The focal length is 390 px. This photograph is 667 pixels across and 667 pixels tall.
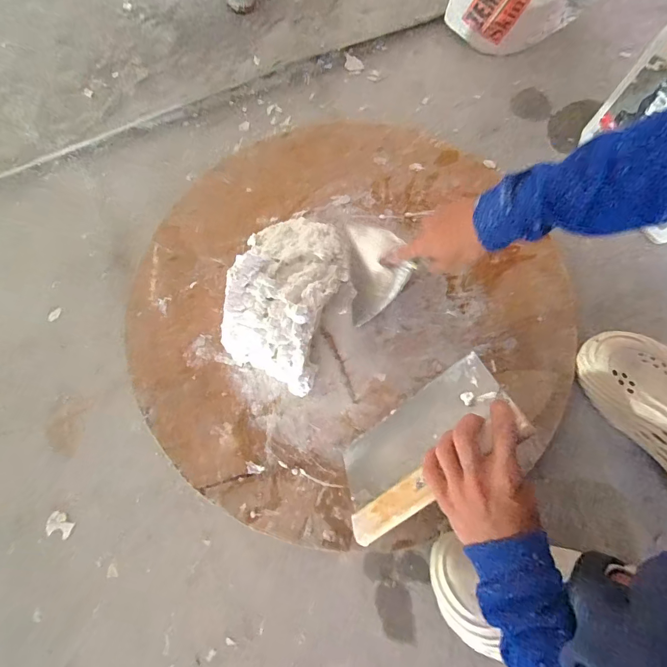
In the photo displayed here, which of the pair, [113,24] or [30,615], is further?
[113,24]

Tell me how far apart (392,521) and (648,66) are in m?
0.595

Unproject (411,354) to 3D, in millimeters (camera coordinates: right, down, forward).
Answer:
(102, 28, 513)

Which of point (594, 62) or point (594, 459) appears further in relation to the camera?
point (594, 62)

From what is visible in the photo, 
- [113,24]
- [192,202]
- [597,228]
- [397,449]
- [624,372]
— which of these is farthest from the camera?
[113,24]

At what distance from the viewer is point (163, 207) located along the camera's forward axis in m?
0.606

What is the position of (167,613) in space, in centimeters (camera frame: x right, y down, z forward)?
(-19.5, 32.9, 45.9)

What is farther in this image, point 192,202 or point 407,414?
point 192,202

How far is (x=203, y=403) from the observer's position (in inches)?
19.80

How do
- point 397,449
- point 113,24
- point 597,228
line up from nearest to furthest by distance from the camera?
point 597,228 < point 397,449 < point 113,24

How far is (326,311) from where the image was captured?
0.538 metres

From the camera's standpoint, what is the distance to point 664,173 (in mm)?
280

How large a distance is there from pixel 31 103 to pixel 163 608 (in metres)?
0.790

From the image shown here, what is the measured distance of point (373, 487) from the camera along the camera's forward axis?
0.414 metres

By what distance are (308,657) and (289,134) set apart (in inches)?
27.37

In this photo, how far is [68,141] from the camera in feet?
2.051

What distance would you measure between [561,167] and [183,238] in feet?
1.563

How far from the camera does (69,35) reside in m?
0.684

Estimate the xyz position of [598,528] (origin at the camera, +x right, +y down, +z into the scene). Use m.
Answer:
(0.323, 0.238, 0.476)

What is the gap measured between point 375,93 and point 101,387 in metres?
0.624

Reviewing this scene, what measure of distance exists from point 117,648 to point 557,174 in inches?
26.43

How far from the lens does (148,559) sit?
47.7 centimetres

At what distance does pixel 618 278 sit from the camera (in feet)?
1.800
